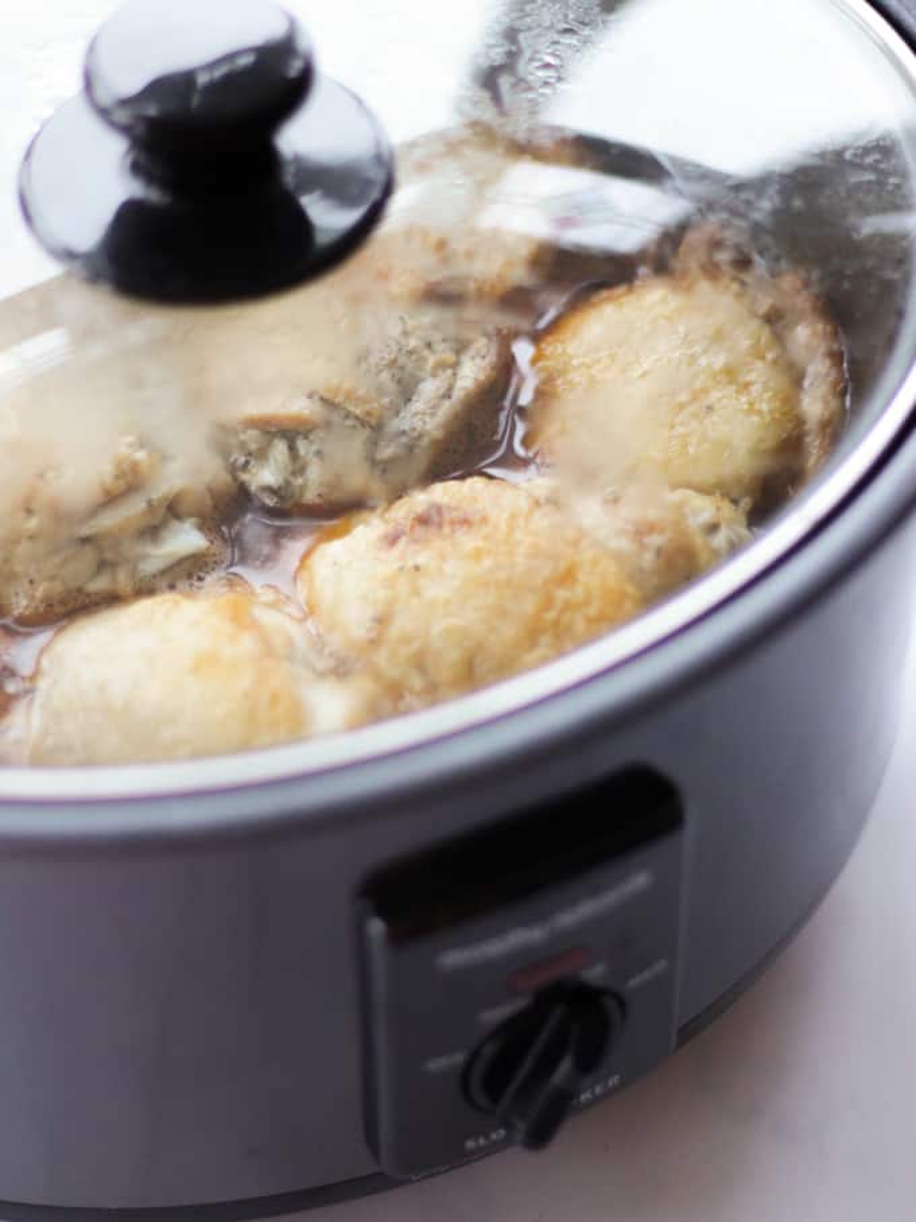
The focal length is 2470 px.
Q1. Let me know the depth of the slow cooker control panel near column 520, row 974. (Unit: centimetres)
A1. ~55.1 centimetres

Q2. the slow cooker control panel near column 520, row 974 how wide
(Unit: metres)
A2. ~0.074 metres

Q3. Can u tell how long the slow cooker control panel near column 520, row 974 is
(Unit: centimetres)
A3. ~10.6 centimetres

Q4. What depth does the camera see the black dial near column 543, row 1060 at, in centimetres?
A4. ~56.7 centimetres

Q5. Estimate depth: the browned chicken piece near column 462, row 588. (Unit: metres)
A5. ~0.601 metres

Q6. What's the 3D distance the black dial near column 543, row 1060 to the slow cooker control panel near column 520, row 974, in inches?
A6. ~1.1 inches

